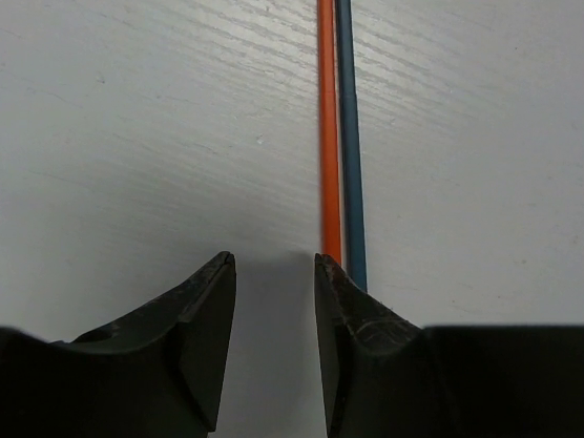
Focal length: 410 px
**Guess how far the surface at x=132, y=86 is from the lens.**
about 14.4 cm

**Find the distance between the surface at x=102, y=55 and the camera.**
about 14.1 cm

**Say the depth of the surface at x=21, y=104.**
about 14.2 cm

**how far between the surface at x=476, y=296 and the surface at x=73, y=41**
about 18.1 cm

**Depth to the surface at x=476, y=296, please.**
about 17.1 cm

**Compute the depth of the surface at x=440, y=174 in camera coordinates.**
about 16.0 cm

**please estimate depth for the surface at x=145, y=250**
about 15.5 cm

**how far away is the surface at x=73, y=41 from the camera in this shot**
about 13.9 cm

